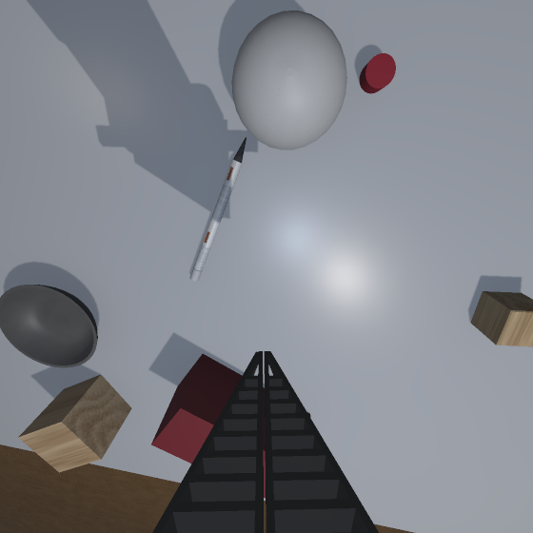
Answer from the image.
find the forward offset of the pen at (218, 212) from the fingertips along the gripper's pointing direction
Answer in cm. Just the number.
10.0
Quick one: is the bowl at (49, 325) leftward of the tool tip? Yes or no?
Yes
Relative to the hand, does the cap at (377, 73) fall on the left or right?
right
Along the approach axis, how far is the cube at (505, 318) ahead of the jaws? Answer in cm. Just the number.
6.3
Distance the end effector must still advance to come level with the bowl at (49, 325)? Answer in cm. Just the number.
11.9
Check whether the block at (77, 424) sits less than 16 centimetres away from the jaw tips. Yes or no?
No
